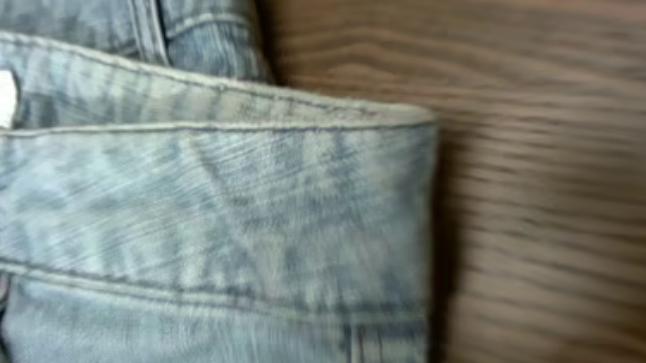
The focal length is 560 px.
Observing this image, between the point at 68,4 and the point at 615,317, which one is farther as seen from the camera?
the point at 68,4

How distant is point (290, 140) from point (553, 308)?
0.232ft

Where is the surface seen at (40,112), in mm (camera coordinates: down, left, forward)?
(-21, 86, 173)

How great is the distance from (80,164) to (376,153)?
8.0cm

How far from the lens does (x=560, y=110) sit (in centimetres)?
12.7

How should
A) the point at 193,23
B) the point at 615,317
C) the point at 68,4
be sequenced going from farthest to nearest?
the point at 68,4, the point at 193,23, the point at 615,317

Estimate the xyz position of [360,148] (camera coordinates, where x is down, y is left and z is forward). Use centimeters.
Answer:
(-0.7, -0.8, 12.0)

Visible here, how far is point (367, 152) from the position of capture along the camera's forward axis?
12.0cm

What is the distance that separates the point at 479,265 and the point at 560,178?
2.7 centimetres

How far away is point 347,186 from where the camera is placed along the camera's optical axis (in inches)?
4.82

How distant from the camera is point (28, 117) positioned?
0.176 metres

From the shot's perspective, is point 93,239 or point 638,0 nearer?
point 638,0

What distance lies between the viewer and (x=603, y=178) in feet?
0.400

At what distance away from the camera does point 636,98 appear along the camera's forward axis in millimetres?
120

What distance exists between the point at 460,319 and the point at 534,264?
0.87 inches

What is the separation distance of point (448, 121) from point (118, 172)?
0.277ft

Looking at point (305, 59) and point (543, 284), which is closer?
point (543, 284)

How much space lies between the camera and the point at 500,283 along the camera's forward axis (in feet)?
0.427

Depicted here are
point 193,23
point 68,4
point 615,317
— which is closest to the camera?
point 615,317

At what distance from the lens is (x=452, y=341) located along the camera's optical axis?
134mm

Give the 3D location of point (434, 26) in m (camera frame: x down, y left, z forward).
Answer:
(-0.038, -0.028, 0.141)

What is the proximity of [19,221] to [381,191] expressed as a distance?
10.6 cm

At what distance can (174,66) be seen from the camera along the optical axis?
153mm
